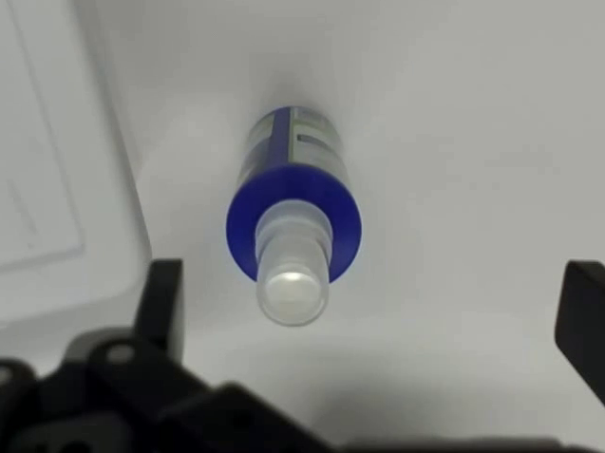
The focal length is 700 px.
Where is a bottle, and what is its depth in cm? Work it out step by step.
Position in the image: (294, 216)
Edges: (226, 233), (354, 200)
Size in the image = sqrt((354 - 226)^2 + (233 - 200)^2) = 132 px
True size: about 5.0 cm
Distance from the camera = focal length * true size / size in the image = 700 * 5.0 / 132 = 26.5 cm
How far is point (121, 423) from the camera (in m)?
0.107
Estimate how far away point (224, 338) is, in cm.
43.1
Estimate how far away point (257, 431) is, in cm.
8.9
